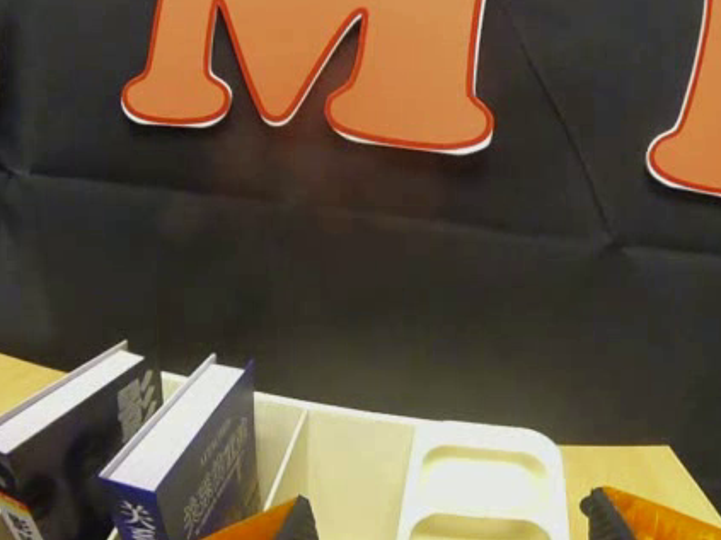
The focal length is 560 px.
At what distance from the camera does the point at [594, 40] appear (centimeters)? approx. 42.9 cm
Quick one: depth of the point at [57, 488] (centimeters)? approx. 25.8 cm
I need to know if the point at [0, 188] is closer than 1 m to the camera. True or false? true
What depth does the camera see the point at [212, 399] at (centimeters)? approx. 31.2 cm
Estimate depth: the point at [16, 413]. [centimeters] approx. 25.7 cm
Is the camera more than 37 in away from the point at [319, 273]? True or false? false
